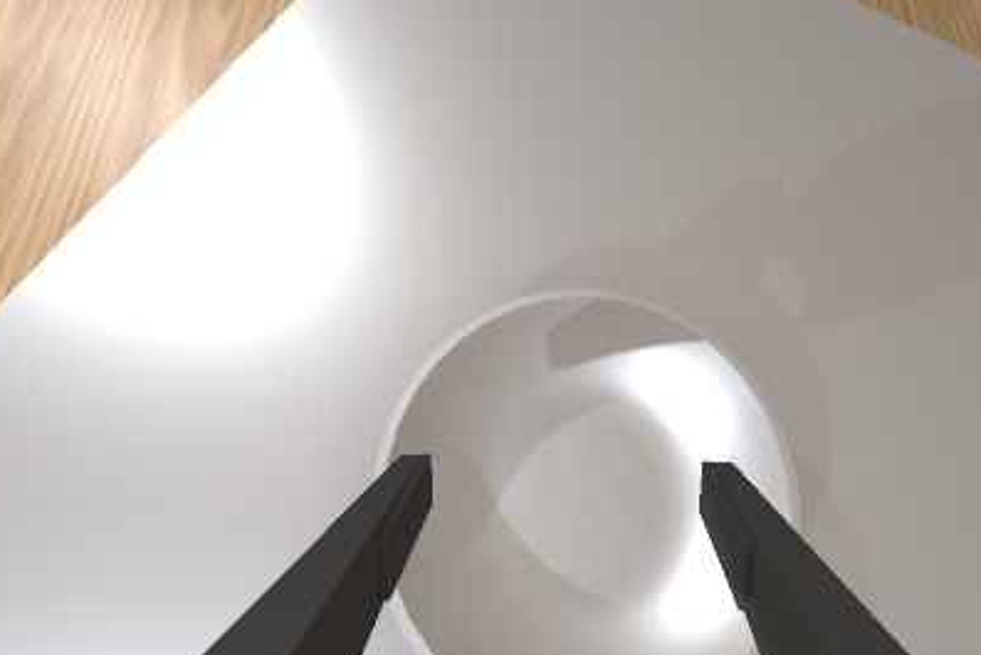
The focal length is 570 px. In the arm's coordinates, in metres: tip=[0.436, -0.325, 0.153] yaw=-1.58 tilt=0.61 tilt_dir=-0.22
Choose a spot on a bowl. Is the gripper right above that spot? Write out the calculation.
Bowl: pixel (581, 515)
Spot straight below the gripper: (541, 497)
Error right in the image ≈ 0.013 m
Error up in the image ≈ -0.006 m
Image right, in the arm's axes = (cos(yaw), sin(yaw)) = (cos(-1.58), sin(-1.58)) = (-0.009, -1.000)
Image up, in the arm's axes = (-sin(yaw), cos(yaw)) = (1.000, -0.009)
Move = error right · image right + error up · image up = 0.013 · (-0.009, -1.000) + (-0.006) · (1.000, -0.009) = (-0.006, -0.013) m
New position = tip + move = (0.436, -0.325) + (-0.006, -0.013) = (0.430, -0.338) m
Length of the move = √((-0.006)² + (-0.013)²) = 0.014 m
Lined up (within 0.02 m)? 0.014 < 0.02, so yes
